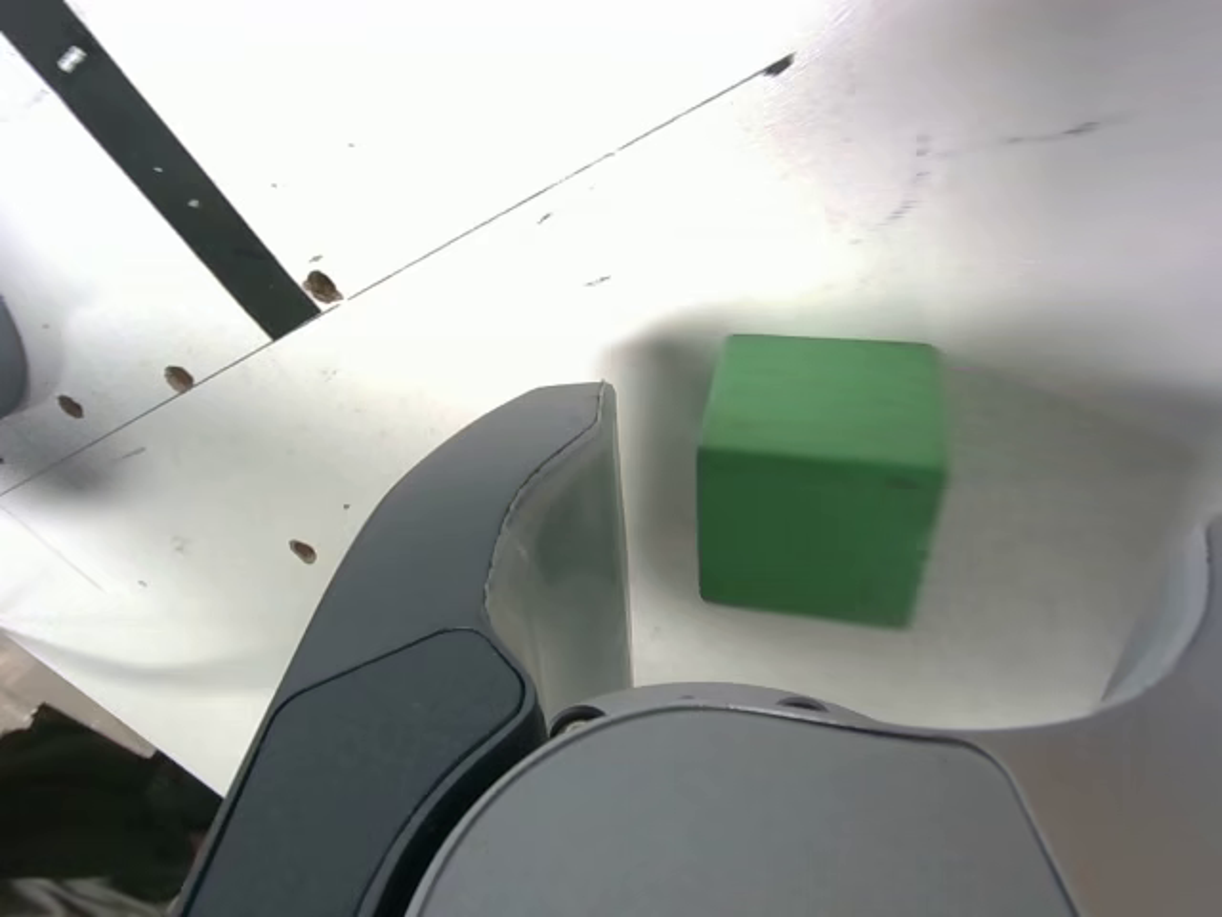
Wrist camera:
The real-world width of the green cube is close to 4 cm.
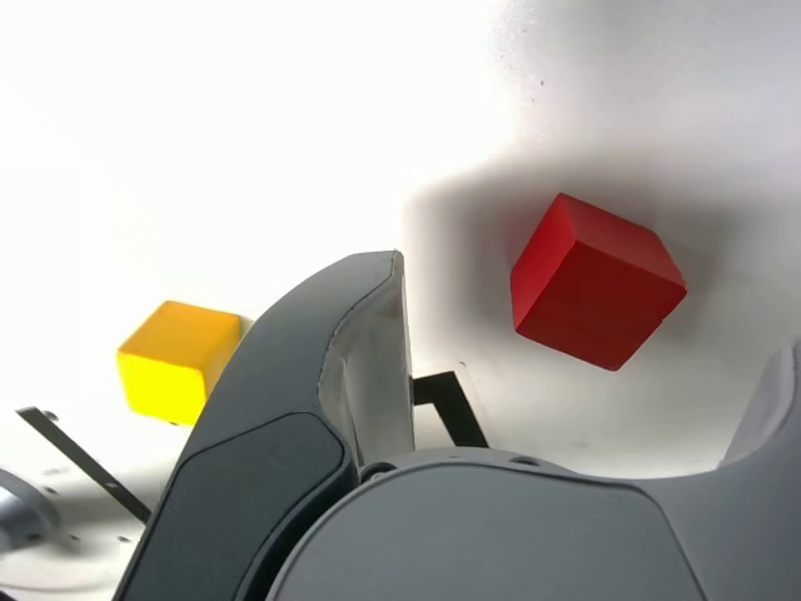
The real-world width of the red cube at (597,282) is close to 6 cm.
